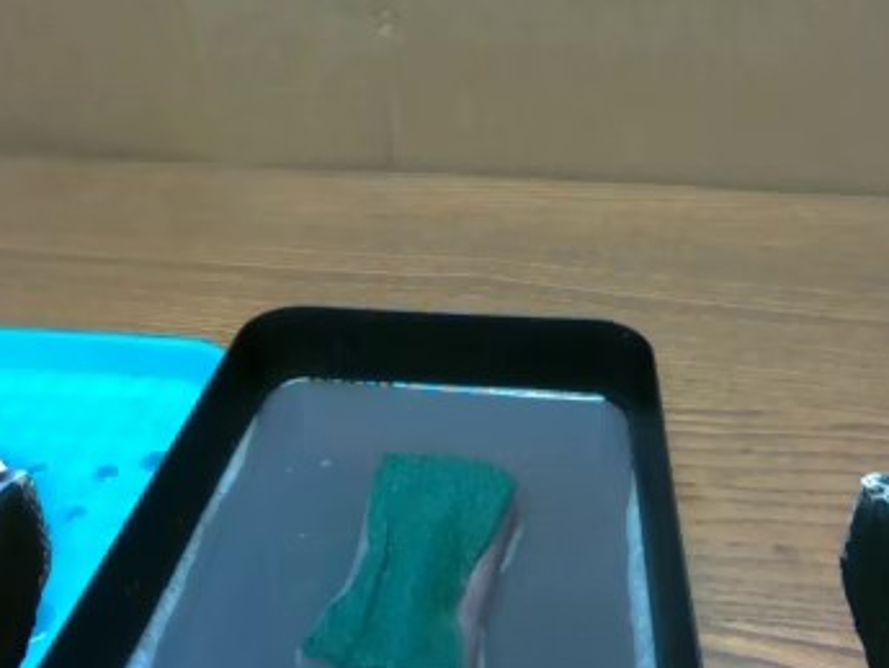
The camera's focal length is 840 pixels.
- Tell me how to nudge the arm so it's aiming right at the green sponge at [400, 628]. Roughly is fine.
- Left: 1 centimeter, down: 16 centimeters
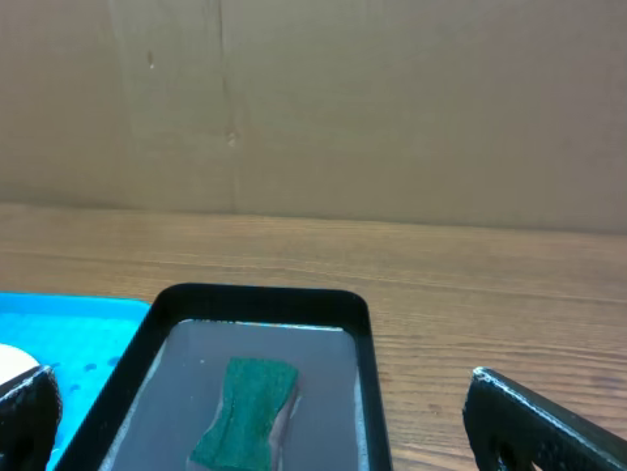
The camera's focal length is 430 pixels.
- Tell me how to nudge the arm so it's aiming right at the green sponge at [239, 445]. Roughly is fine.
- Left: 1 centimeter, down: 16 centimeters
